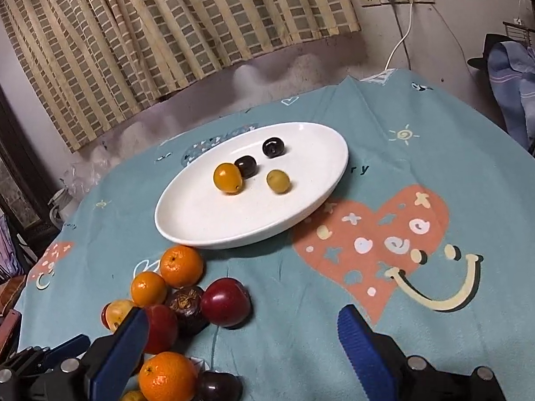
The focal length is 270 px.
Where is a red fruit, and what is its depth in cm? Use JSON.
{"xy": [225, 303], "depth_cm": 19.7}
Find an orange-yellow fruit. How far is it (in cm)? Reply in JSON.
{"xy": [182, 266], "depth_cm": 25.5}
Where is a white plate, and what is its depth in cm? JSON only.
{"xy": [194, 213], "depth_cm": 35.7}
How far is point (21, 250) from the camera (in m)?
1.497
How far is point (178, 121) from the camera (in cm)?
111.9
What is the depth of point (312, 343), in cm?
17.3
